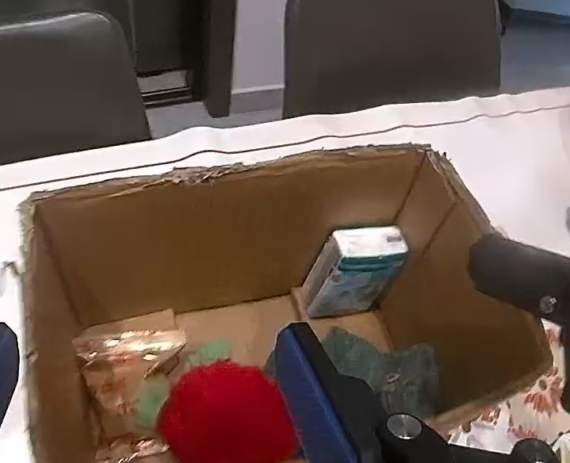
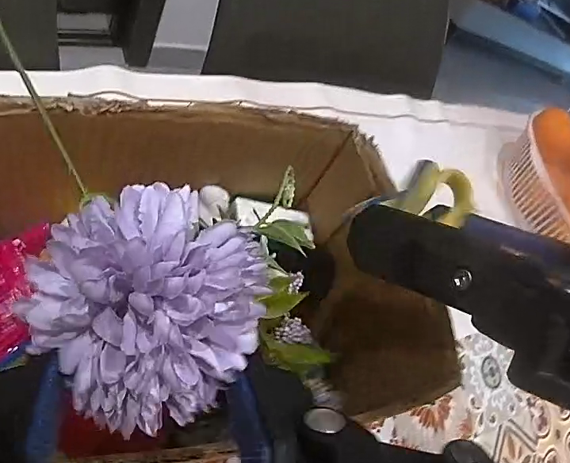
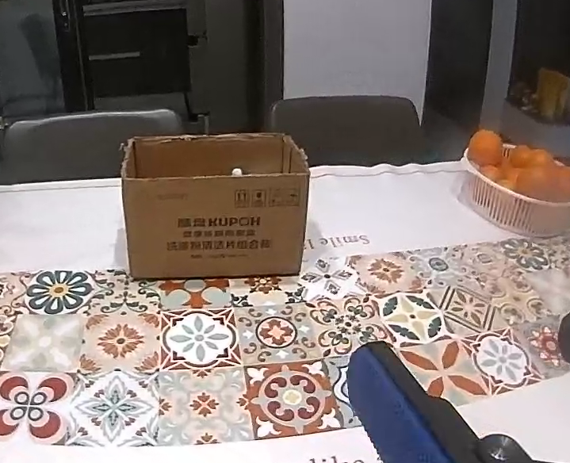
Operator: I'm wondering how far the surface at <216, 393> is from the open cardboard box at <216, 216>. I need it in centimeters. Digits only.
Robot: 22.0
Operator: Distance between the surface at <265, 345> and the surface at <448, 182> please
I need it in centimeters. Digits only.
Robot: 58.8
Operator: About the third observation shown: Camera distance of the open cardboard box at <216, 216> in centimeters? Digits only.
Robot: 60.3
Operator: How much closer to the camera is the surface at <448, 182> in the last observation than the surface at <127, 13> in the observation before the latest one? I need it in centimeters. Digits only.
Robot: 38.1
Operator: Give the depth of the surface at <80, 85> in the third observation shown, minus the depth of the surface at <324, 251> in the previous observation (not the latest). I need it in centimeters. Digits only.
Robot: 132.3
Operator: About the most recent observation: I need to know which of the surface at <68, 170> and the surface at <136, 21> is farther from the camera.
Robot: surface at <136, 21>
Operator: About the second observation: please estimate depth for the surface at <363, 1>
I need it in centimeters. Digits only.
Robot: 55.1
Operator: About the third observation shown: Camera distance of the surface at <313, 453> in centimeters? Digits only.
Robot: 44.4
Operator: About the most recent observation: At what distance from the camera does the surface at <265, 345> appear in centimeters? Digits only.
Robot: 56.4
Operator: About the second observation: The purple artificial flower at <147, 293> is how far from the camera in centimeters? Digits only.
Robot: 9.0
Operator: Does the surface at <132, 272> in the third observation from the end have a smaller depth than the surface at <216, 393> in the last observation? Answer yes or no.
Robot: Yes
